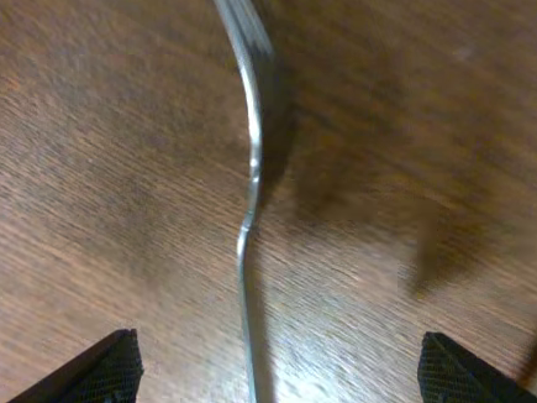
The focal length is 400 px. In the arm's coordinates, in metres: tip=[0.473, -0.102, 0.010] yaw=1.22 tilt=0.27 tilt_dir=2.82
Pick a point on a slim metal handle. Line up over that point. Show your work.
Slim metal handle: at (243, 265)
Going straight down, the gripper lands at: (275, 317)
Gap right in the picture: about -0.009 m
Gap up in the picture: about 0.015 m
Picture right, in the arm's axes = (cos(yaw), sin(yaw)) = (cos(1.22), sin(1.22)) = (0.344, 0.939)
Picture up, in the arm's axes = (-sin(yaw), cos(yaw)) = (-0.939, 0.344)
Move = gap right * picture right + gap up * picture up = -0.009 * (0.344, 0.939) + 0.015 * (-0.939, 0.344) = (-0.017, -0.003) m
New position = tip + move = (0.473, -0.102) + (-0.017, -0.003) = (0.456, -0.105) m
Distance to move = sqrt((-0.017)^2 + (-0.003)^2) = 0.017 m
Lined up already (within 0.02 m)? 0.017 < 0.02, so yes
